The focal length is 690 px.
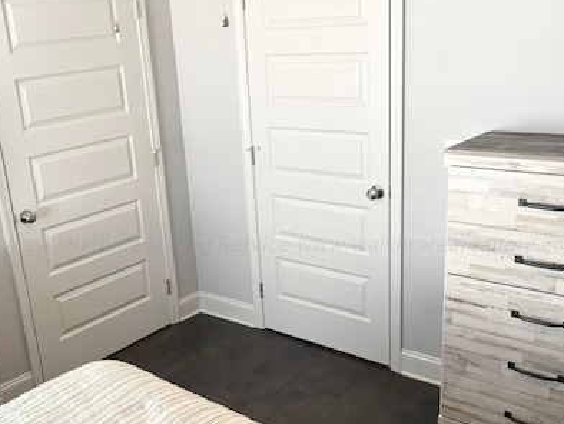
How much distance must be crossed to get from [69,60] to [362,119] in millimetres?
1443

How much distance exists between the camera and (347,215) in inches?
135

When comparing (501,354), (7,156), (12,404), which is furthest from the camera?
(7,156)

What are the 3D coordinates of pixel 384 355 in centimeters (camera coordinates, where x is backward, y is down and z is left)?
(-348, 73, -51)

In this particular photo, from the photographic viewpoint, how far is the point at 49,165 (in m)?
3.29

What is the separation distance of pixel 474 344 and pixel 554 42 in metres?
1.16

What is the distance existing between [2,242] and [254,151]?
1.37 metres

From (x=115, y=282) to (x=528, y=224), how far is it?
2206mm

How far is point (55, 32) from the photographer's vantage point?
127 inches

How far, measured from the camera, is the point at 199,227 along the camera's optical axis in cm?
410

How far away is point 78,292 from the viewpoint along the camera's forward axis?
139 inches

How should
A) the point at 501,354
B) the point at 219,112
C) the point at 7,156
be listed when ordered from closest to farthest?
the point at 501,354 < the point at 7,156 < the point at 219,112

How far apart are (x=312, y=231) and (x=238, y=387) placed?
2.90ft

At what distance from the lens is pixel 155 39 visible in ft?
12.3

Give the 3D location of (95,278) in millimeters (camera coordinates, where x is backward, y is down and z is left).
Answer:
(-3601, 357, 1004)

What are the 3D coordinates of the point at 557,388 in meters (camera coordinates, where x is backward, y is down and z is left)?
(-2.51, 0.63, -0.98)

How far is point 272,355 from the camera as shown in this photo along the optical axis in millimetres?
3656

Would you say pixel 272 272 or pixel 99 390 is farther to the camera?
pixel 272 272

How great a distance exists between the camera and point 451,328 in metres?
2.70

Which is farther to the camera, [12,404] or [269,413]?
[269,413]

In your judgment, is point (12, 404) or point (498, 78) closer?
point (12, 404)

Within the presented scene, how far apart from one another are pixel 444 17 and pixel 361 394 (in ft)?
5.61

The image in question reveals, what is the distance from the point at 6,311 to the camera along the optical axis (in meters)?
3.17
